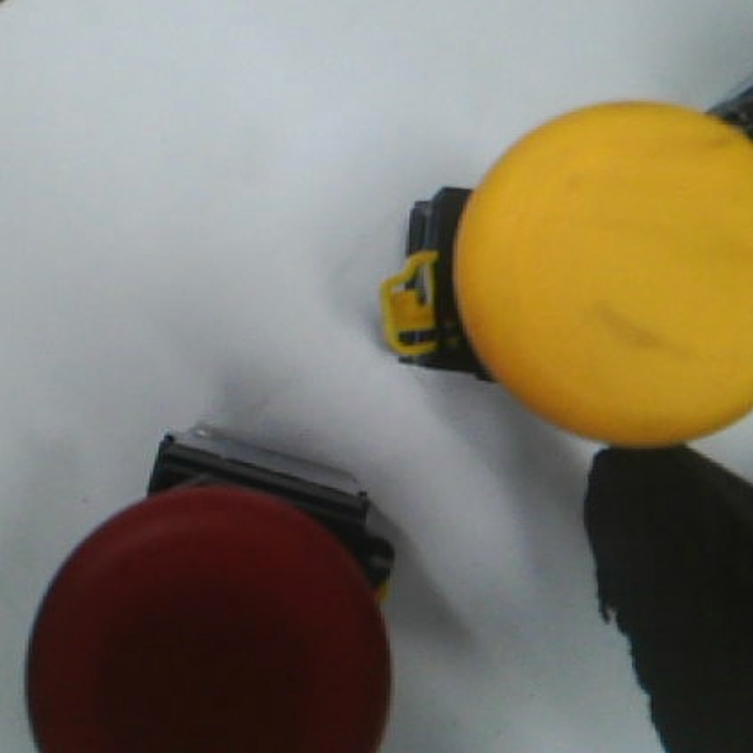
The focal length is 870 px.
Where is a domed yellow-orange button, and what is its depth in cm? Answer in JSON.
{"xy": [638, 273], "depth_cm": 9.3}
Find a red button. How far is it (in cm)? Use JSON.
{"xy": [210, 623], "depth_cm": 9.0}
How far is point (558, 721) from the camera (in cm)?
16.2
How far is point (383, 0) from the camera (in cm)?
17.2
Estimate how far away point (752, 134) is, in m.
0.16
